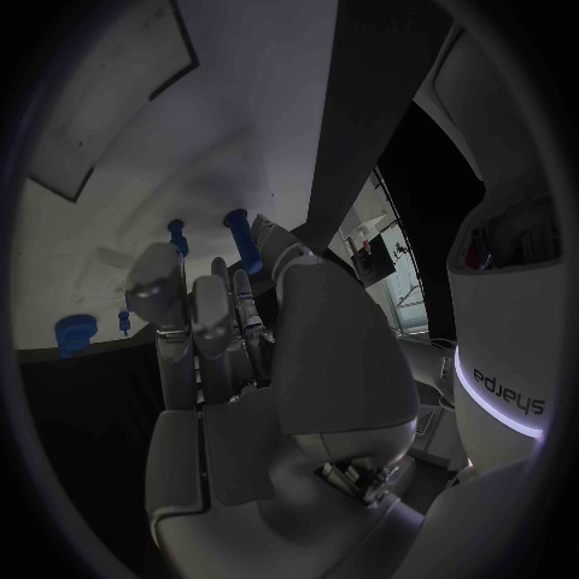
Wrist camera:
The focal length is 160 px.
Query: Distance of the spot at pixel (x=390, y=297) from the lens?
[A] 78.0 inches [B] 131.9 inches
Result: B
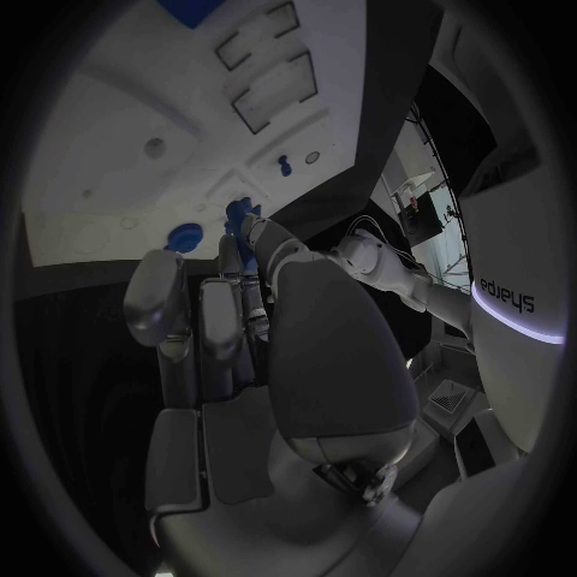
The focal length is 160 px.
Query: Distance of the spot at pixel (x=226, y=166) from the lens?
[A] 4.2 inches [B] 2.7 inches [C] 6.6 inches [D] 10.1 inches
Result: C
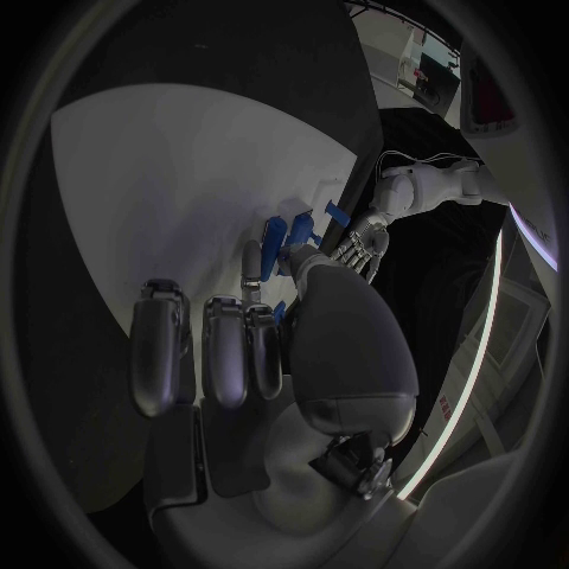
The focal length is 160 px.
Query: Distance of the spot at pixel (x=274, y=133) from the lens?
[A] 5.6 inches [B] 3.9 inches [C] 8.0 inches
Result: B
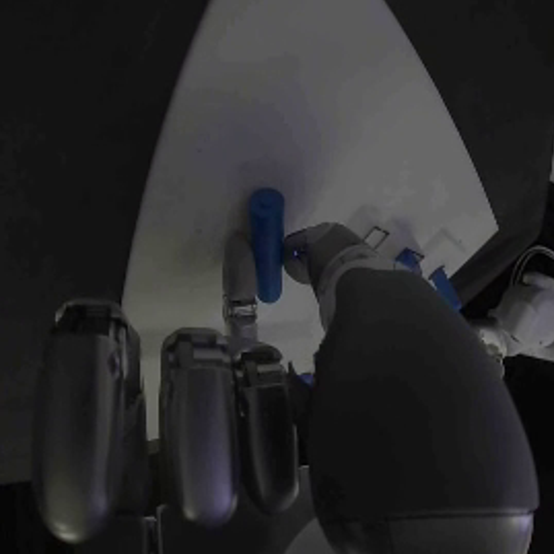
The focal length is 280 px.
Query: Distance of the spot at pixel (x=285, y=167) from the lens?
[A] 7.2 inches [B] 4.8 inches
Result: B
